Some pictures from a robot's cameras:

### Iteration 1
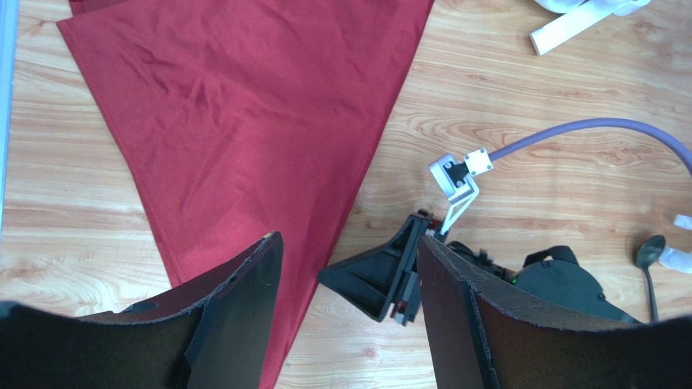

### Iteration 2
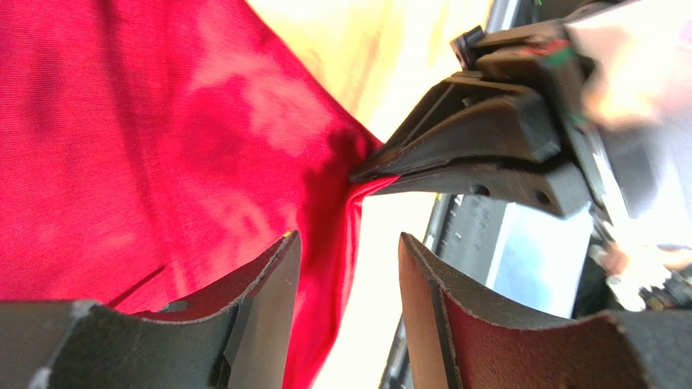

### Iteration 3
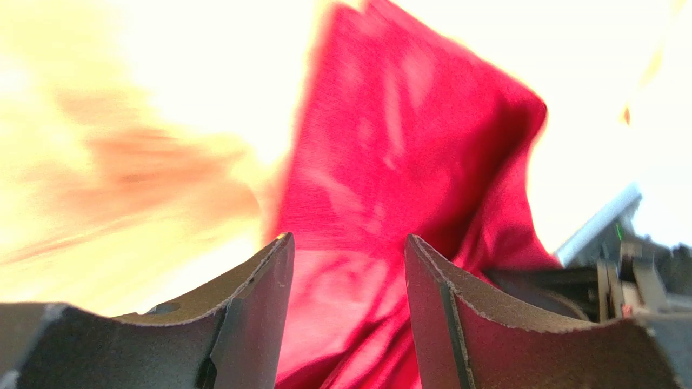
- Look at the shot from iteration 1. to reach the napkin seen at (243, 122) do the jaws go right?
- No
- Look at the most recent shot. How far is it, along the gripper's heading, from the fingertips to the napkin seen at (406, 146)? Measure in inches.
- Looks like 2.4 in.
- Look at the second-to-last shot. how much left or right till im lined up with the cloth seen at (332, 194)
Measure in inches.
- Approximately 0.5 in left.
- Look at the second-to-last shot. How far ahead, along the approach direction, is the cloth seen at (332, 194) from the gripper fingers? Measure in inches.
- About 2.5 in.
